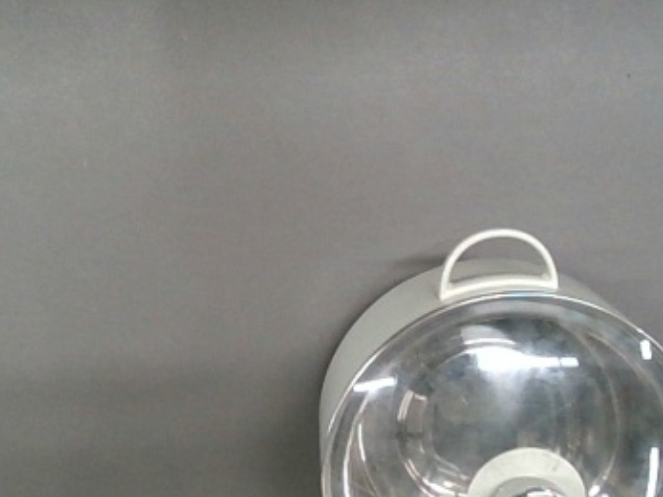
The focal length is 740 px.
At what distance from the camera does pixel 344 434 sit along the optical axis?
457mm

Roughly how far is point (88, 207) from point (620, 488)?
43.4 cm

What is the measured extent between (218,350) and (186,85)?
202 millimetres

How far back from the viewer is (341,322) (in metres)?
0.573

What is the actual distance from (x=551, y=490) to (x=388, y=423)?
156mm

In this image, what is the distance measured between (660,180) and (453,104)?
165 millimetres

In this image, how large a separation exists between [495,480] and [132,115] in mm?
362

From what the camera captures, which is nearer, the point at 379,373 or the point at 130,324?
the point at 379,373

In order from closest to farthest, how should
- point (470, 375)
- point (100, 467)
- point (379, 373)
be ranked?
1. point (379, 373)
2. point (470, 375)
3. point (100, 467)

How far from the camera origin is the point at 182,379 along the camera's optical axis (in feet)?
1.898

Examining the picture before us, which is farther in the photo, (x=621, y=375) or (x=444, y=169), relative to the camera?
(x=444, y=169)

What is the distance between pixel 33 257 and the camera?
56.7 centimetres

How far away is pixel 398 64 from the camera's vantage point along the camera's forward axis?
0.550 meters

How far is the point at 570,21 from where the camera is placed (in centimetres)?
54.7

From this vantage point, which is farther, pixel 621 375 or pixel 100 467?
pixel 100 467

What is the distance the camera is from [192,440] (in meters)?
0.584

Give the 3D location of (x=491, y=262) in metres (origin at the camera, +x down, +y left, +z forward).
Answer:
(0.010, -0.106, 0.491)

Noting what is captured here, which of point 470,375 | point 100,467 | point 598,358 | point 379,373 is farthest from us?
point 100,467

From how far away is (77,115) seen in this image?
0.555m

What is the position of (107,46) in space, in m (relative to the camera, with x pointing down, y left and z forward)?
(-0.146, 0.163, 0.550)

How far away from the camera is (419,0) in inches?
21.47

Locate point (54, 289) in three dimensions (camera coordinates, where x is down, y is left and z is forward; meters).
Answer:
(0.032, 0.216, 0.570)

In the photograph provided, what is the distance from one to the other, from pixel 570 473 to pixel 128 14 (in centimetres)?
43.2
